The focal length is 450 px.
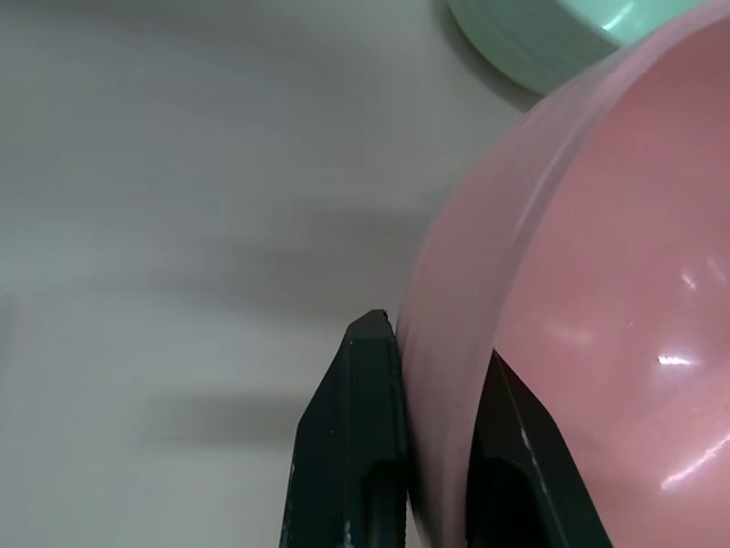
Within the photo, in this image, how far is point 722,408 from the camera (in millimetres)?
142

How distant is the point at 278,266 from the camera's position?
151 mm

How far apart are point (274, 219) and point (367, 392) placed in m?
0.102

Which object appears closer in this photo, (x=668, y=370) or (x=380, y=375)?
(x=380, y=375)

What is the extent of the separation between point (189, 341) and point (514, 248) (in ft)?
0.364

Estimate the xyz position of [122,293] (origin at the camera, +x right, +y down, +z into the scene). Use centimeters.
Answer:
(-7.3, 0.6, 13.7)

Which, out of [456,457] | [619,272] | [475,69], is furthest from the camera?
[475,69]

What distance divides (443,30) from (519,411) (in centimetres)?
18.8

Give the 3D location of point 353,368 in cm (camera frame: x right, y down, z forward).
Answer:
(-0.1, 1.5, 7.0)

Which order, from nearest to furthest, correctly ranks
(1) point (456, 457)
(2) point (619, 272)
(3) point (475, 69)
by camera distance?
(1) point (456, 457), (2) point (619, 272), (3) point (475, 69)

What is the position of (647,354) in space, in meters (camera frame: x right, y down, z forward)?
(0.091, 0.025, 0.140)

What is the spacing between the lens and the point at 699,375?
0.465 feet

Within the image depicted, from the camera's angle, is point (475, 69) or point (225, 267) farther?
point (475, 69)

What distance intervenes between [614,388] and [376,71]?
0.478 feet

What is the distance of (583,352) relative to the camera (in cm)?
13.3

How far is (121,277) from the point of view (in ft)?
0.453

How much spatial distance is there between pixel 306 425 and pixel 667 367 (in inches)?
5.16

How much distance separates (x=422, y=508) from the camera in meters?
0.062

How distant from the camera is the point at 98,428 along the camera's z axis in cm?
12.6

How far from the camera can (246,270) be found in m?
0.148

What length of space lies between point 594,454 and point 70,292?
0.163 metres

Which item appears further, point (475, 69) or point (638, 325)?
point (475, 69)

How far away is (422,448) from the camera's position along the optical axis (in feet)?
0.210
